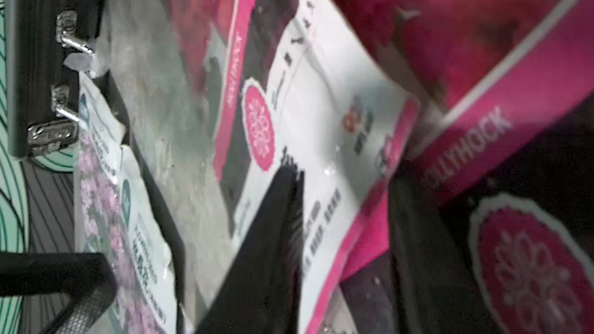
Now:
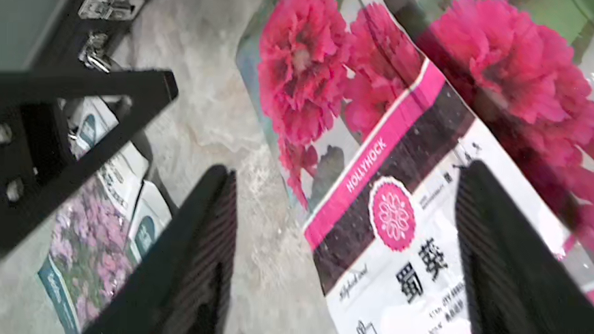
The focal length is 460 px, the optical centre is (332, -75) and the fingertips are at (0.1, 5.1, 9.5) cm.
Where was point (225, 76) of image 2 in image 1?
[155, 16]
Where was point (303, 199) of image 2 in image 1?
[207, 127]
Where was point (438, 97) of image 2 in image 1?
out of view
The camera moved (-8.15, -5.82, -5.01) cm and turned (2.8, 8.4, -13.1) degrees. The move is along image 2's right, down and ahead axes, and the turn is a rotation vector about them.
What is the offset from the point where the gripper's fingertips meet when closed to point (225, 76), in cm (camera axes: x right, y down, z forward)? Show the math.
In image 1: (155, 16)
Lens distortion: small
Without the rotation = (155, 16) rotated by (-2.8, -8.4, 13.1) degrees = (50, -7)
Disparity in x = 50 − 225 = -175 px
Pixels from centre = 50 − 332 = -282 px
Depth = (focal length × move right − pixels from centre × move ahead) ÷ disparity = (460 × (-8.15) − (-282) × (-5.01)) ÷ (-175) = (-3749 − 1412.82) ÷ (-175) = -5161.82 ÷ (-175) = 29.5 cm
Right of the camera ≈ -6.9 cm
Down from the camera ≈ 9.0 cm
Offset = (right, down, depth) − fingertips = (-6.9, 9.0, 29.5) − (0.1, 5.1, 9.5) = (-7.0, 3.9, 20.0) cm
Between the fingers? no
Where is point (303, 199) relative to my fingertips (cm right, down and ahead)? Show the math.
In image 1: (207, 127)
Lens distortion: small
Without the rotation = (207, 127) rotated by (-2.8, -8.4, 13.1) degrees = (78, 123)
Disparity in x = 78 − 303 = -225 px
Pixels from centre = 78 − 332 = -254 px
Depth = (focal length × move right − pixels from centre × move ahead) ÷ disparity = (460 × (-8.15) − (-254) × (-5.01)) ÷ (-225) = (-3749 − 1272.54) ÷ (-225) = -5021.54 ÷ (-225) = 22.3 cm
Right of the camera ≈ -1.4 cm
Down from the camera ≈ 12.4 cm
Offset = (right, down, depth) − fingertips = (-1.4, 12.4, 22.3) − (0.1, 5.1, 9.5) = (-1.5, 7.3, 12.8) cm
Between the fingers? no
